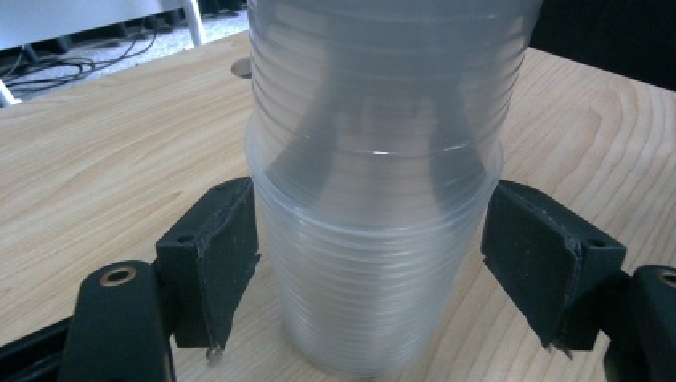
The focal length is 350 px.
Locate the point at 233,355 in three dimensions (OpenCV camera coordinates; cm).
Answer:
(-4.5, 7.1, 14.9)

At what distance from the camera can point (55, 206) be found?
8.18 inches

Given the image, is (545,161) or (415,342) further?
(545,161)

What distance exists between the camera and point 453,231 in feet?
0.275

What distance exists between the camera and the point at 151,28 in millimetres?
1819

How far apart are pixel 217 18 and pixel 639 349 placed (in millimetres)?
2305

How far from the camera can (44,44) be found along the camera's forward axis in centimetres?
151.9

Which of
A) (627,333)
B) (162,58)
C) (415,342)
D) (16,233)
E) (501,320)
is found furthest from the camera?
(162,58)

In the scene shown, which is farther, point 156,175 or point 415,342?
point 156,175

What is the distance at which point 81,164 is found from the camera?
0.235m

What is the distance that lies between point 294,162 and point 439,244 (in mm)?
39

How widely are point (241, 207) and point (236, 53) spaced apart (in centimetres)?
32.2

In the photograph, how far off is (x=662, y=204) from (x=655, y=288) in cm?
21.9

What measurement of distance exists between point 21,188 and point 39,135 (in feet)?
0.197

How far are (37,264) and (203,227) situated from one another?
168 mm

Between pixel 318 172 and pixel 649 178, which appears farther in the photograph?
pixel 649 178

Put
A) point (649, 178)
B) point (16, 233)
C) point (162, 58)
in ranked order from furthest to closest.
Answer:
point (162, 58) → point (649, 178) → point (16, 233)

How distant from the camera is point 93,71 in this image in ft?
4.985

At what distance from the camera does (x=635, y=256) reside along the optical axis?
0.190 metres

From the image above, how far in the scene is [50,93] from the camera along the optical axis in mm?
298

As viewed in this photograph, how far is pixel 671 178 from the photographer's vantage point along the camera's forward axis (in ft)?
0.778

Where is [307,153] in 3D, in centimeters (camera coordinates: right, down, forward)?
(-0.6, -0.8, 7.1)

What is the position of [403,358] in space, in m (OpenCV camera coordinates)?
(0.027, 0.069, 0.142)
